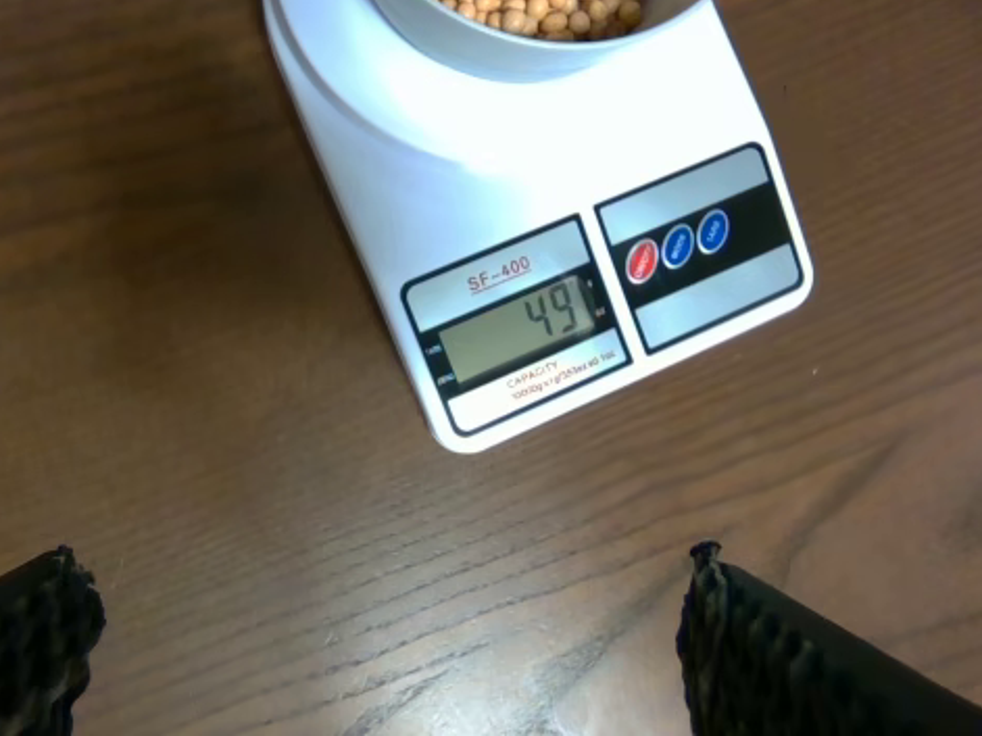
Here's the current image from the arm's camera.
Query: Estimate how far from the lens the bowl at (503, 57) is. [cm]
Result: 17.3
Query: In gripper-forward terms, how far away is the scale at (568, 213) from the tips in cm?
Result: 15.7
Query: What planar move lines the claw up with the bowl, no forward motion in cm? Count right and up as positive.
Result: +2.9, +6.6
